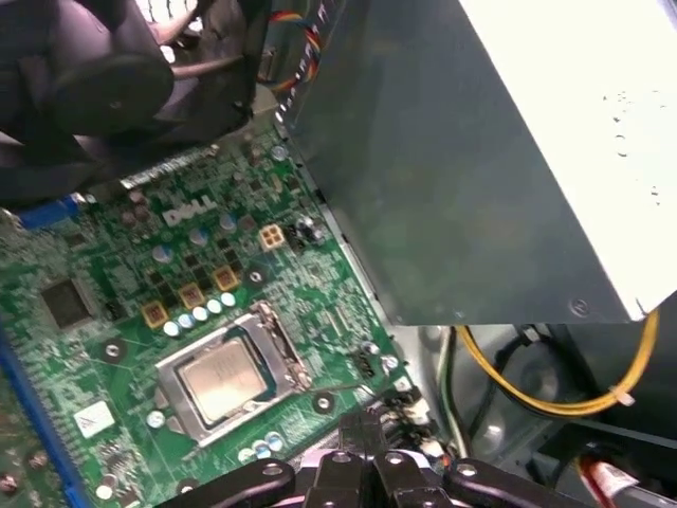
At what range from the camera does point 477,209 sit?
0.453 feet

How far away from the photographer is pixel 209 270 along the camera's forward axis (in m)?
0.216

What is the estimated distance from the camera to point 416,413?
8.49 inches

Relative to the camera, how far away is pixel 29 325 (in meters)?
0.188

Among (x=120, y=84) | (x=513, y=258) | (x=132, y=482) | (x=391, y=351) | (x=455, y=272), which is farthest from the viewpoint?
(x=391, y=351)

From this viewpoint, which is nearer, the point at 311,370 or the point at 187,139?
the point at 187,139

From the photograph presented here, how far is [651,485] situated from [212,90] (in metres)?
0.258

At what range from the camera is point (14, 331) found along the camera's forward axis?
0.186m

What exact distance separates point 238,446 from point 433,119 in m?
0.175

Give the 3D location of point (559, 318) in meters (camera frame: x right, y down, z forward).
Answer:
(0.068, 0.018, 0.129)

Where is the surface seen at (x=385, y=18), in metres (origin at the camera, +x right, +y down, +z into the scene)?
(0.015, -0.077, 0.134)

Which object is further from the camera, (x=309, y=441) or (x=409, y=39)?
(x=309, y=441)

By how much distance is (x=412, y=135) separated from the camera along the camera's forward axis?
0.151 metres

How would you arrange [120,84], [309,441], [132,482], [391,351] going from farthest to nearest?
[391,351]
[309,441]
[132,482]
[120,84]

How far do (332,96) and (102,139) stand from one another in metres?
0.096

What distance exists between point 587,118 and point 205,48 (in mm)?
131

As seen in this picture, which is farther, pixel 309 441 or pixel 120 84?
pixel 309 441

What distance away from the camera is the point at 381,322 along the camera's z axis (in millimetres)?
247

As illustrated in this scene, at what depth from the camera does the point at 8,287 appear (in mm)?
188

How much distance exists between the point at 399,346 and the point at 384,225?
85 mm

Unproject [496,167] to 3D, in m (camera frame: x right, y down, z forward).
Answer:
(0.047, -0.027, 0.123)

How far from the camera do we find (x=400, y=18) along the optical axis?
12.8 cm

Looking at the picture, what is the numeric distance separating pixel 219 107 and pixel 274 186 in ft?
0.240
